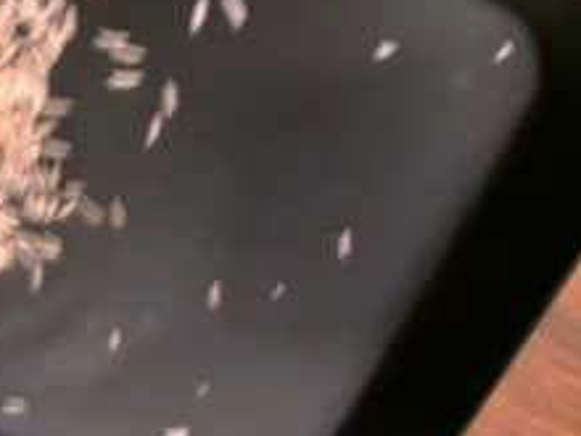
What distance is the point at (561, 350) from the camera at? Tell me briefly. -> Roughly 20.4cm from the viewpoint.
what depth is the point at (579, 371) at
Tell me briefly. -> Around 20.5cm.
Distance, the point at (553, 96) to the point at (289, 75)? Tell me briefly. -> Around 5.6cm.
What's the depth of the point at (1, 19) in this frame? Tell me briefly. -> 18.1cm.
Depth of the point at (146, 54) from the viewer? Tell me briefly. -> Roughly 18.3cm.
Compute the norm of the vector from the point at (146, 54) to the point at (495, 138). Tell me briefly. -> My estimate is 7.6cm.
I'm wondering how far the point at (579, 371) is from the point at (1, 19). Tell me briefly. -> That's roughly 15.4cm.
